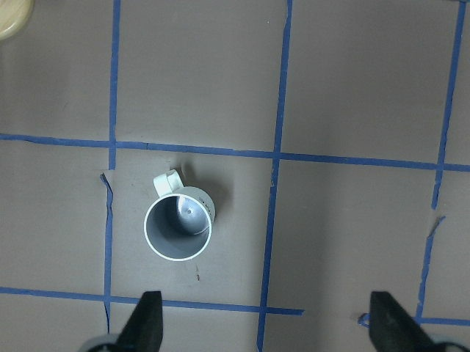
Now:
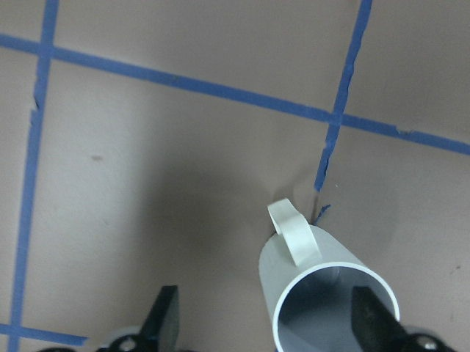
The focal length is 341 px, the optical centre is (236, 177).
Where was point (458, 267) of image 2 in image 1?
out of view
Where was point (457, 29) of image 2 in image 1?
out of view
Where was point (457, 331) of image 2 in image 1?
out of view
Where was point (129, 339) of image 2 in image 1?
on the gripper
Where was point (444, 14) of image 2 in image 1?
out of view
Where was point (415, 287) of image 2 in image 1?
out of view
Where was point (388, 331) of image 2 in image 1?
on the gripper
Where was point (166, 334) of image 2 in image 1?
on the gripper
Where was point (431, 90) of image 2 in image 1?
out of view
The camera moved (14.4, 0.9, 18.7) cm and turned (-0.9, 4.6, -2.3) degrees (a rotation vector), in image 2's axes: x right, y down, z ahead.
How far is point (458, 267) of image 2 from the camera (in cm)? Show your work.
Same point in image 1: out of view, so can't triangulate
Depth by eye ≈ 35.5 cm
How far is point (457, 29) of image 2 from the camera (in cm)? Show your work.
Same point in image 1: out of view, so can't triangulate
Depth by eye ≈ 31.9 cm
